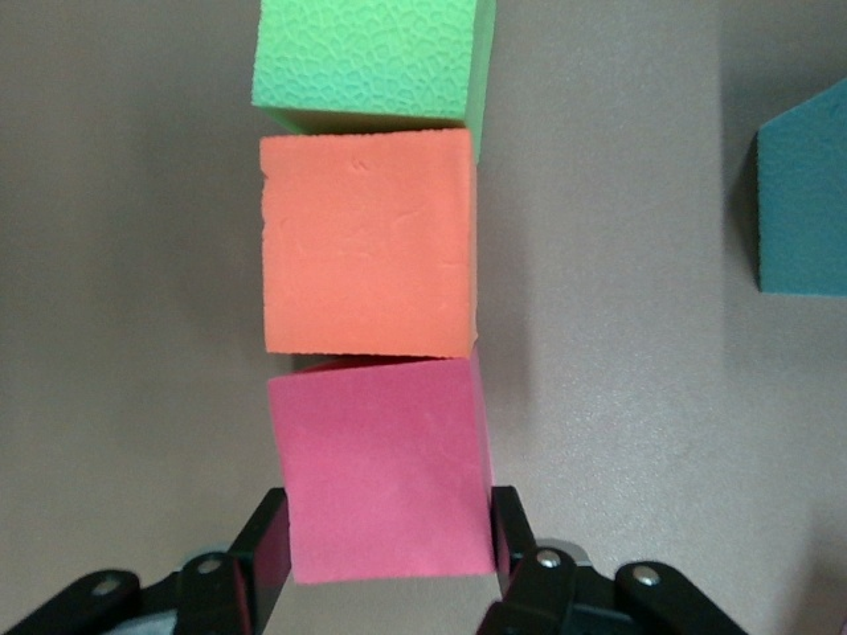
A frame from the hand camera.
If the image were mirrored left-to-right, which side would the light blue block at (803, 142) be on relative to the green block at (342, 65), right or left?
left
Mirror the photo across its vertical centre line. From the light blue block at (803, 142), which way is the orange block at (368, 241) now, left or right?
right
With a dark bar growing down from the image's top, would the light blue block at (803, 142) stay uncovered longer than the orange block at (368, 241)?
no
